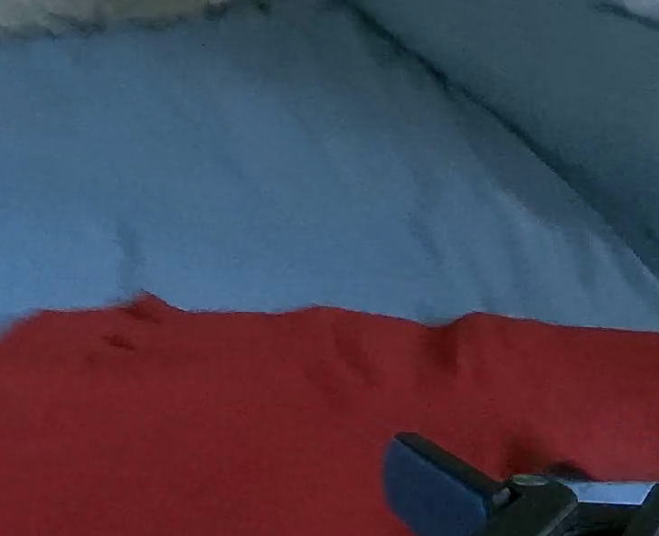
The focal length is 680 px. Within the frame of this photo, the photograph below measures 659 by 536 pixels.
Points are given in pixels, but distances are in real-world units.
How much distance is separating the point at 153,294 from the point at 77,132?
33.2 cm

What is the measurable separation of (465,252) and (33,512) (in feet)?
1.327

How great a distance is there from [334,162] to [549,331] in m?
0.307

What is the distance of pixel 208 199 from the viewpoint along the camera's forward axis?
0.616 m

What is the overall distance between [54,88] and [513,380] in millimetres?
710

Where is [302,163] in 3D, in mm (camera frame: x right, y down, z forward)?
(-26, -108, 696)

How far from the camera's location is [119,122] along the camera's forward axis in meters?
0.750

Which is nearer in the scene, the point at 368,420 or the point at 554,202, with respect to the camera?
the point at 368,420

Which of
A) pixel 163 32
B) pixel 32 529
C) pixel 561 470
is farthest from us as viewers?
pixel 163 32

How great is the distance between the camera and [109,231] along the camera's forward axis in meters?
0.557

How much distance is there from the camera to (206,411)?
0.393 metres

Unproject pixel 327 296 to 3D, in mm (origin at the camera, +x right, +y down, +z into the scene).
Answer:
(-1, 22, 510)

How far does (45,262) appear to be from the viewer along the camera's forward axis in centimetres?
50.9

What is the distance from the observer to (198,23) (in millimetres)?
1129

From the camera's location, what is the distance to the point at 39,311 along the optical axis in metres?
0.452

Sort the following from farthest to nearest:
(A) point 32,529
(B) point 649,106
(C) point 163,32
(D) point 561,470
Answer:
(C) point 163,32 > (B) point 649,106 > (D) point 561,470 > (A) point 32,529

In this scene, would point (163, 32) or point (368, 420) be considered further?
point (163, 32)

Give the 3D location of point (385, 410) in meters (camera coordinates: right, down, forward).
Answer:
(0.036, 0.087, 0.410)

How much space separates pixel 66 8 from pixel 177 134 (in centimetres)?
52.2

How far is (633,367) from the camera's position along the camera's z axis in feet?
1.528

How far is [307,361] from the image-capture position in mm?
439

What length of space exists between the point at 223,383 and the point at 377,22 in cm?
84.8

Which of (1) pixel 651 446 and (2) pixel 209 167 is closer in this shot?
(1) pixel 651 446
